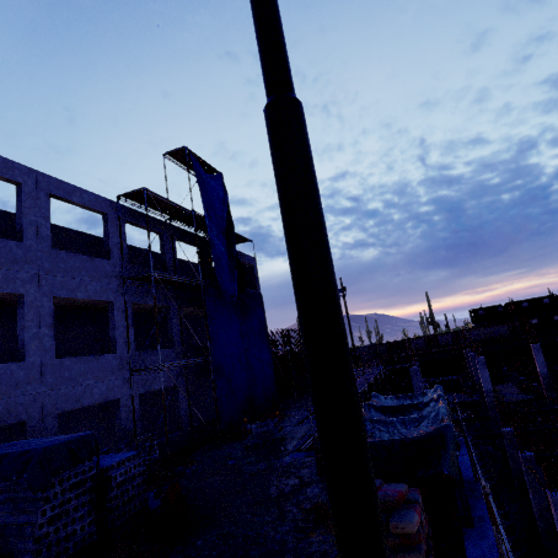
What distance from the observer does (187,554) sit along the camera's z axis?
8785 millimetres

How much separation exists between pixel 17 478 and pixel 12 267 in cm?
742

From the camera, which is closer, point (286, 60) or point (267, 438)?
point (286, 60)

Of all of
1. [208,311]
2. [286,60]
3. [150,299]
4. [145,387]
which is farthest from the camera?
[208,311]

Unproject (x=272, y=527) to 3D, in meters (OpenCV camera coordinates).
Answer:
(-0.13, 5.51, 9.04)

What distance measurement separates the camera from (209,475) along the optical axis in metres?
14.5

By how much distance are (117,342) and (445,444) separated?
13.7 metres

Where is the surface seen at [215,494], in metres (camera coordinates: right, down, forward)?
(-1.86, 6.40, 12.15)

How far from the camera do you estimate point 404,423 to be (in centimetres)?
961

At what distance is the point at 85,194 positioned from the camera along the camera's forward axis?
1692 centimetres

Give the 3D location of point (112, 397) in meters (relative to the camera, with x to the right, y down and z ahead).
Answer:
(-6.58, 4.67, 16.20)

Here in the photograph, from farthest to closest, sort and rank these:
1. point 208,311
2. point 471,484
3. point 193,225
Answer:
point 193,225
point 208,311
point 471,484

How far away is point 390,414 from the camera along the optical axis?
11374 millimetres

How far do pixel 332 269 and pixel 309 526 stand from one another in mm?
7902

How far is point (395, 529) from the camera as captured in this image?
19.1ft

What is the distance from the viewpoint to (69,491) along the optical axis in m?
9.11

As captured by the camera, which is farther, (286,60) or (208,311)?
(208,311)

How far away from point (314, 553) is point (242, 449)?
33.6ft

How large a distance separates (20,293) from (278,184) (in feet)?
44.1

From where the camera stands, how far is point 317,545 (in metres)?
7.76

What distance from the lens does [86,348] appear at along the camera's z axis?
20512 mm

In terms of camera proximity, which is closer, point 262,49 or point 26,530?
point 262,49

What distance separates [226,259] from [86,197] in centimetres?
867
